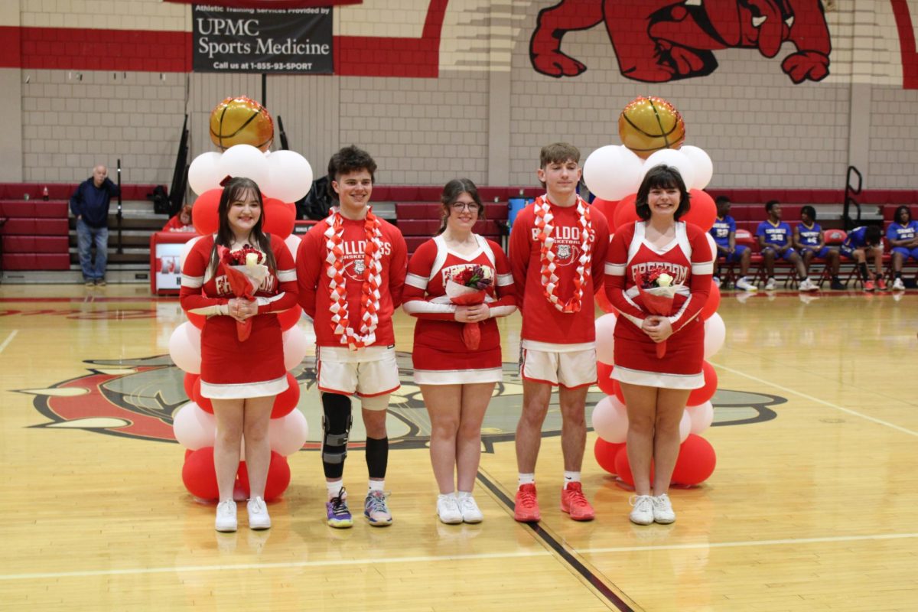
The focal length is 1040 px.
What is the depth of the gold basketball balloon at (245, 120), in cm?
464.8
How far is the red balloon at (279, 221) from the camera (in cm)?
454.3
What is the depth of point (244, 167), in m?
4.426
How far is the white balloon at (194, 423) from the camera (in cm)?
453.1
